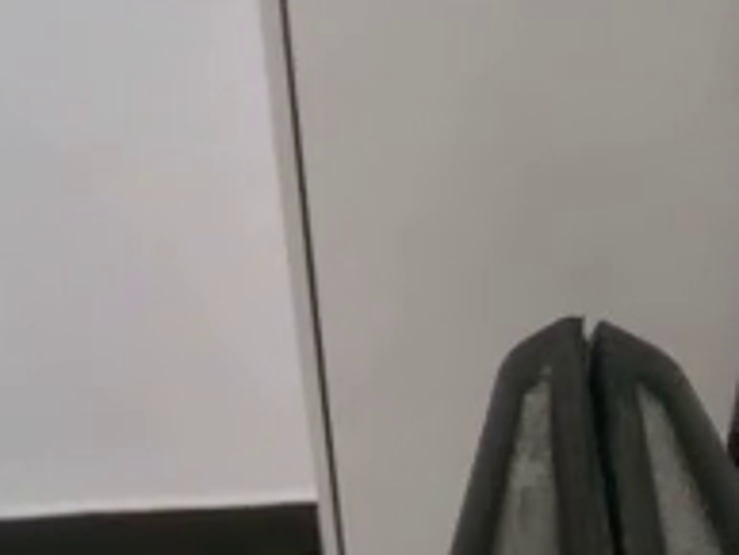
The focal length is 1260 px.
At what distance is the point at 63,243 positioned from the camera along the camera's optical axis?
87.8 cm

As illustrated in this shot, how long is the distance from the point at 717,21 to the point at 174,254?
0.47 meters

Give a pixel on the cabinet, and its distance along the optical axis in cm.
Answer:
(530,135), 54.5 cm

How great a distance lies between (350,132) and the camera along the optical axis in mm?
537

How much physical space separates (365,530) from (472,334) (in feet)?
0.48

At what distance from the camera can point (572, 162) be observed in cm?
55.4

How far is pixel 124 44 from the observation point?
2.603 ft

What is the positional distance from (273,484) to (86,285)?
0.23 metres

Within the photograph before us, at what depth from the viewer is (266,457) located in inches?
39.48

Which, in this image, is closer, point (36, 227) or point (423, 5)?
point (423, 5)

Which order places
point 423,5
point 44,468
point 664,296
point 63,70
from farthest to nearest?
1. point 44,468
2. point 63,70
3. point 664,296
4. point 423,5

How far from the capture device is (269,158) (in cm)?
83.1

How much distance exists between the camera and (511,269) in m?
0.59

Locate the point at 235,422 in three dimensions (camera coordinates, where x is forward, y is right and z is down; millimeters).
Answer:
(979, -104, 114)

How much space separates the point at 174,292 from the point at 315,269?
347 millimetres

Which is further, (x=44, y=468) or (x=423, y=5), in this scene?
(x=44, y=468)

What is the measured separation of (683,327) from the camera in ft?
2.01

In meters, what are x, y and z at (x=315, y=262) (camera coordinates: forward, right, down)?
(0.573, -0.024, -0.005)
